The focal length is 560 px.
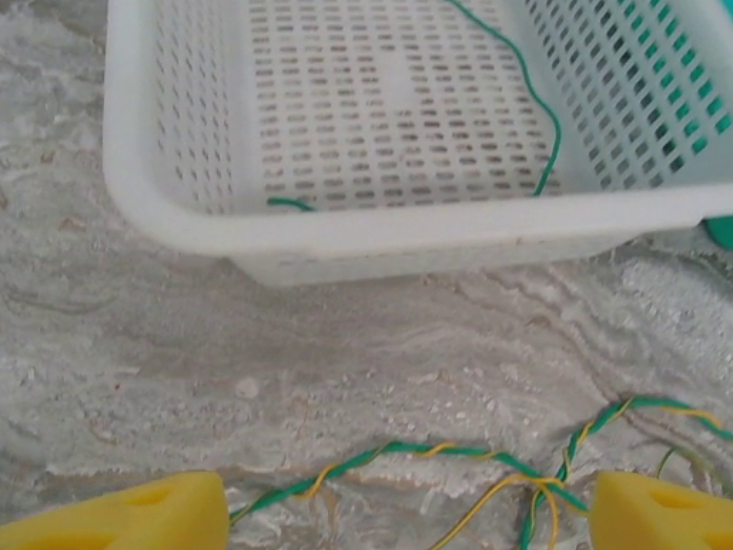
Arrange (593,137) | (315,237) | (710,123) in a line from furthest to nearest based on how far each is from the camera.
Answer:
(593,137), (710,123), (315,237)

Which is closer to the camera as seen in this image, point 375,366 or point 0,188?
point 375,366

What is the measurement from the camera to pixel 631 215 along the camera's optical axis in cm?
19.2

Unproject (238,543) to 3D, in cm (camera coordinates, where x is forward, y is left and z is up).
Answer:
(22.6, 5.2, -10.9)

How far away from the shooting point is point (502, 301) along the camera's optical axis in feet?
0.951

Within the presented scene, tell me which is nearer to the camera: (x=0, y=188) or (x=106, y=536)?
(x=106, y=536)

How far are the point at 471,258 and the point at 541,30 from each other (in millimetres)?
189

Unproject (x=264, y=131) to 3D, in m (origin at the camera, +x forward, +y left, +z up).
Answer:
(0.323, 0.057, 0.081)

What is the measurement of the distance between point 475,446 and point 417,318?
0.068m

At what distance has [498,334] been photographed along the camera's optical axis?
11.04 inches

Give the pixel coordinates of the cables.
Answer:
(405, 448)

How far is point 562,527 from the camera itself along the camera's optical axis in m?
0.237

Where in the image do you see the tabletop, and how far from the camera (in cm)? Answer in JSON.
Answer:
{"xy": [109, 362], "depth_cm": 25.9}

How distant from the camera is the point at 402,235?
0.588ft

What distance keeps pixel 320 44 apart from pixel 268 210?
0.426 feet

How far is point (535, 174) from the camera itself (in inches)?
12.73

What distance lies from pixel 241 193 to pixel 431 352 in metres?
0.126

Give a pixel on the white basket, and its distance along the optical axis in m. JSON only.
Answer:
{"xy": [481, 221], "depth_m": 0.183}

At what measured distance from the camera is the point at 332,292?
11.20 inches

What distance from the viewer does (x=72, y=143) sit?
1.036 ft
